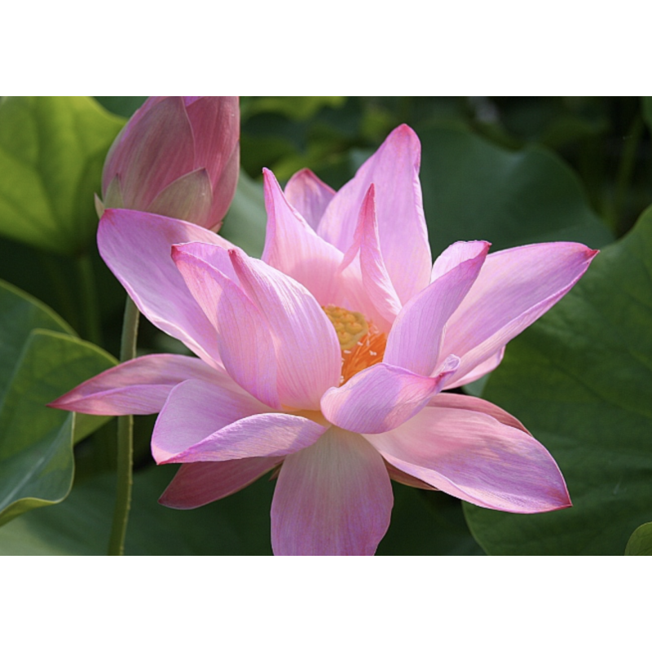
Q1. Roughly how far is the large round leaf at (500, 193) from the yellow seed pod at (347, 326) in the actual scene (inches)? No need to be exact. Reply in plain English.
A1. Estimated: 12 inches.

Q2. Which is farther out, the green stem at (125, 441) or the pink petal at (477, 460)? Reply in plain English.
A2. My answer is the green stem.

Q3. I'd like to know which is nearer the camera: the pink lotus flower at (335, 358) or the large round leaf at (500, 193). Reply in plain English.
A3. Pretty sure it's the pink lotus flower.

